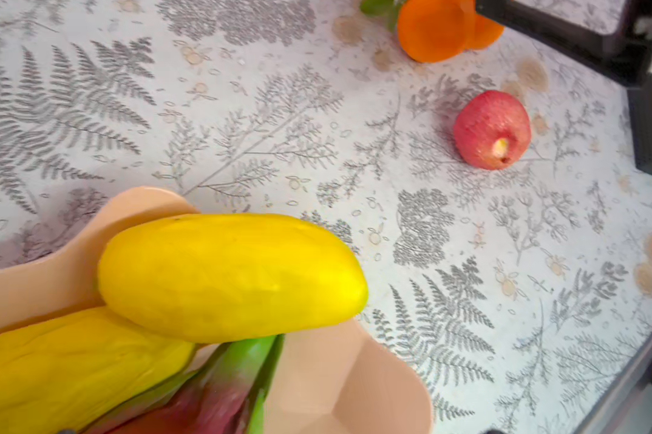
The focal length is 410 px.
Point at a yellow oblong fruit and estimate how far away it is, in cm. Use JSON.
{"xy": [212, 279], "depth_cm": 17.7}
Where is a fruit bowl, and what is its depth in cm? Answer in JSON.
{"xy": [350, 412], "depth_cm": 23.1}
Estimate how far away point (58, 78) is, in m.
0.269
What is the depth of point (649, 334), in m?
0.352
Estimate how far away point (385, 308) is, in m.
0.290
